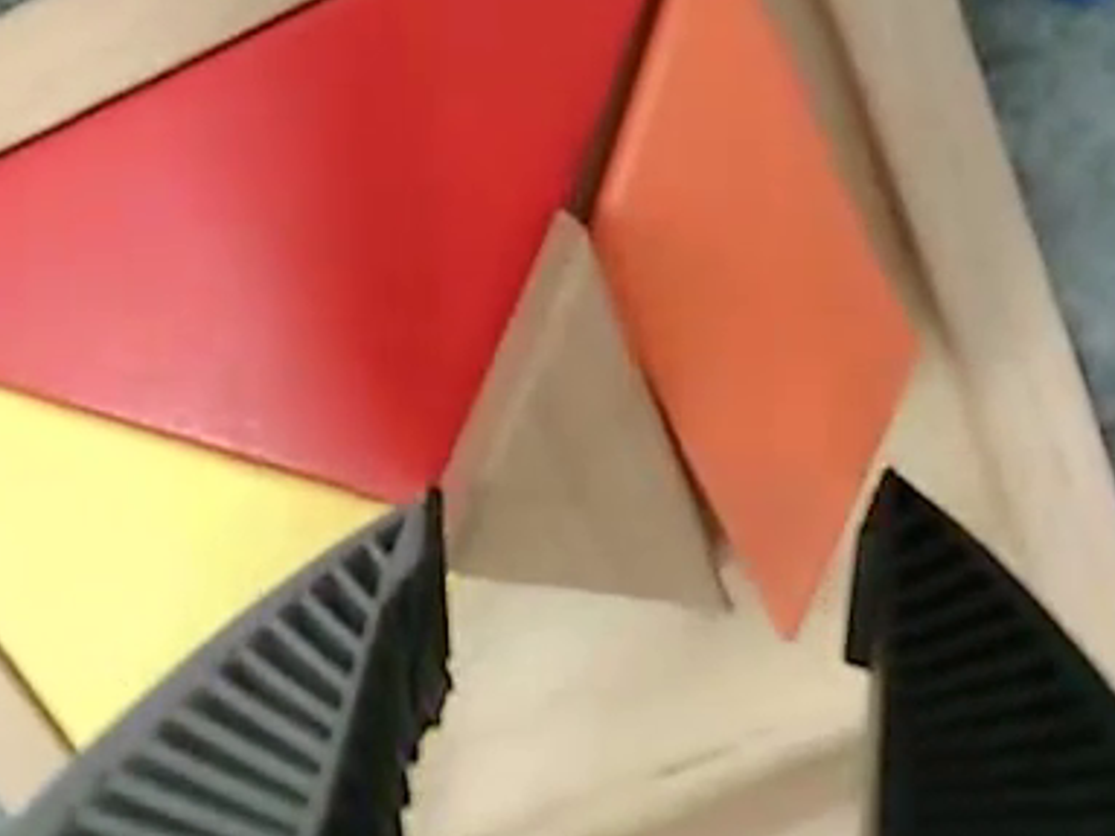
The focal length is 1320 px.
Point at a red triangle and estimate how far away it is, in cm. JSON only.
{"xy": [269, 254], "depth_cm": 11.6}
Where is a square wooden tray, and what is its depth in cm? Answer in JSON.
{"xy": [641, 773], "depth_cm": 14.5}
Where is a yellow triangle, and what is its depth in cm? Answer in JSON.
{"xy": [100, 540], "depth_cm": 12.7}
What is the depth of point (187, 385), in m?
0.120
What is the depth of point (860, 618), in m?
0.107
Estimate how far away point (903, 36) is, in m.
0.116
